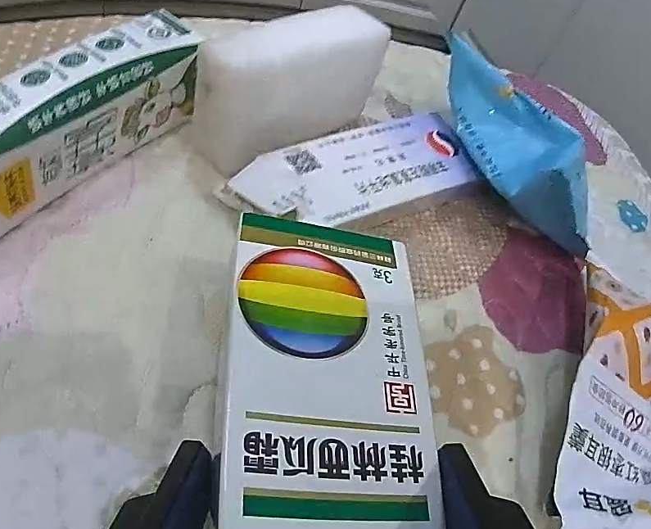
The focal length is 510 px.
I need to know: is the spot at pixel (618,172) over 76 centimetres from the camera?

no

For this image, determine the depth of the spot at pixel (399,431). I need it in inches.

4.3 inches

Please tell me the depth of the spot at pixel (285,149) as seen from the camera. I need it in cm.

20.8 centimetres

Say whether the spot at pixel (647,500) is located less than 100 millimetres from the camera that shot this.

no

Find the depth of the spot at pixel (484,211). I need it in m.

0.249 metres

